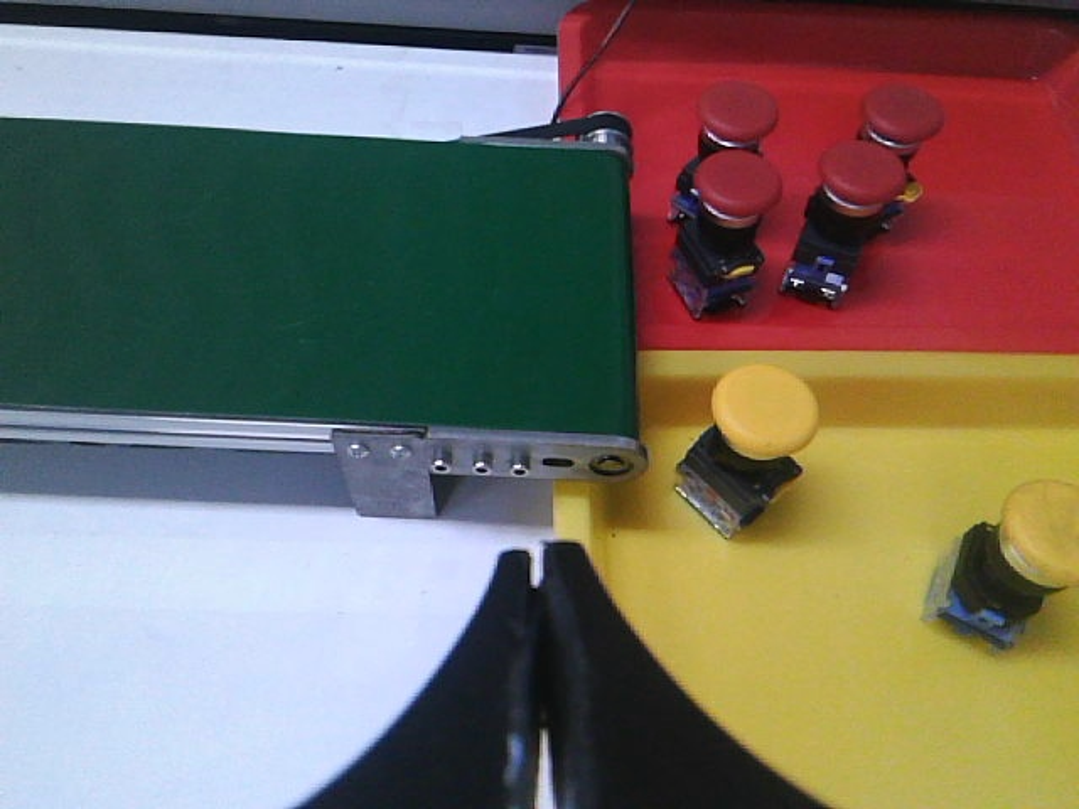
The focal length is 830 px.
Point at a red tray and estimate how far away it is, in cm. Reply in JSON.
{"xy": [975, 270], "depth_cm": 43.6}
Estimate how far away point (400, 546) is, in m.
0.346
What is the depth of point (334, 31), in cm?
53.2
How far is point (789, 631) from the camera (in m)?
0.327
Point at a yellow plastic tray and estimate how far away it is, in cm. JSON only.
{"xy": [788, 624], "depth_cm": 32.8}
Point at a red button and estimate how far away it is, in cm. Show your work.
Position in the image: (735, 181)
Endpoints: (695, 183), (781, 183)
Apparent size = 781 − 695 = 86 px
Physical size ≈ 3.6 cm
Depth = focal length × physical size / apparent size = 830 × 3.6 / 86 = 34.7 cm
